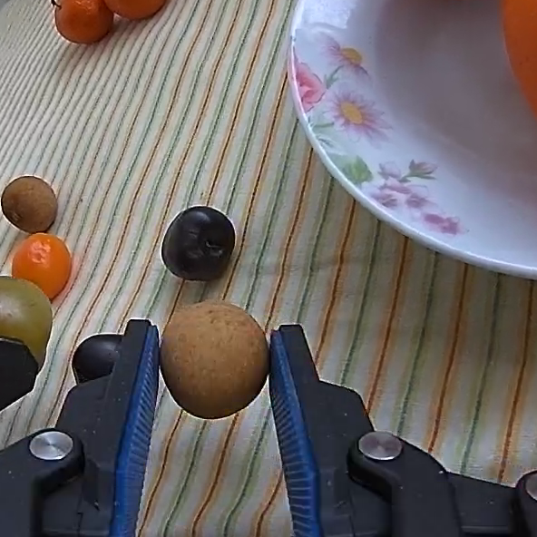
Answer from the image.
Operator: If the gripper always grabs whichever remaining object is closest to the camera, would it grab the dark fruit at 200,233 earlier than the small brown fruit at 215,347?
Robot: No
Operator: Under the rule 'ignore the small brown fruit at 215,347 unless it is the farther of it and the dark fruit at 200,233 from the lens', is the small brown fruit at 215,347 ignored?
Robot: Yes
